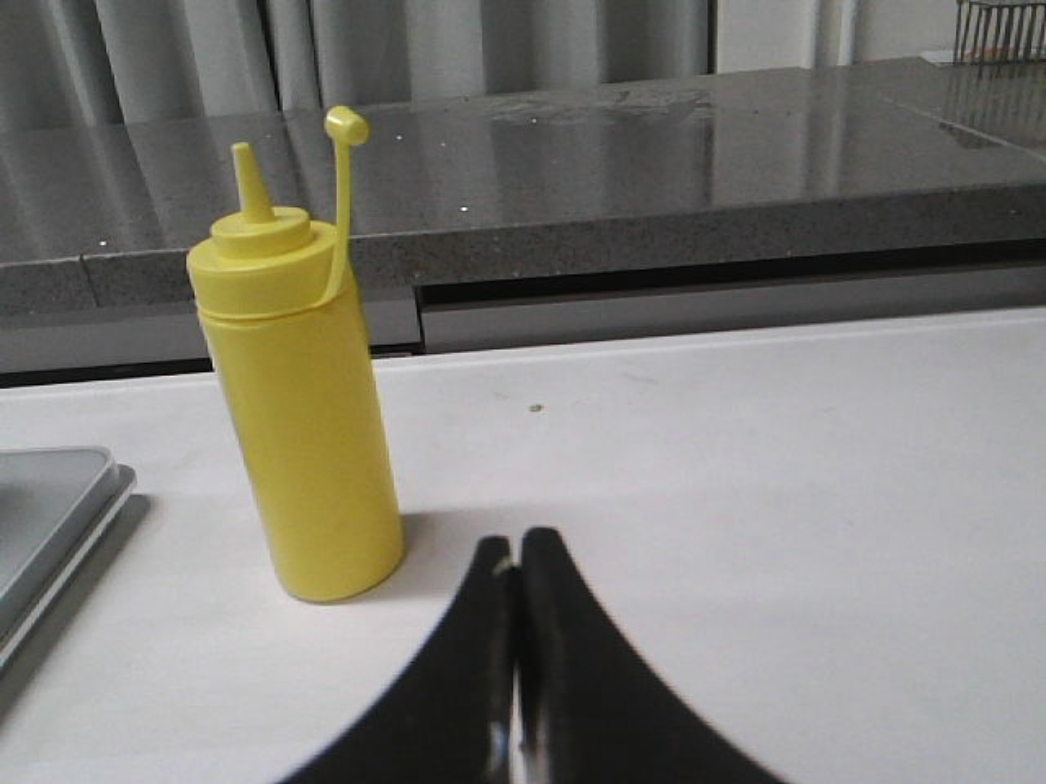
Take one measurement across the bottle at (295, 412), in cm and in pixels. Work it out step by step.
True size ≈ 17.1 cm
Endpoints: (278, 207), (312, 601)
Size in pixels = √((312 - 278)² + (601 - 207)²) = 395 px
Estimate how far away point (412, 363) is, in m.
0.590
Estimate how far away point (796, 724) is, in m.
0.293
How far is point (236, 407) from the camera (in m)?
0.304
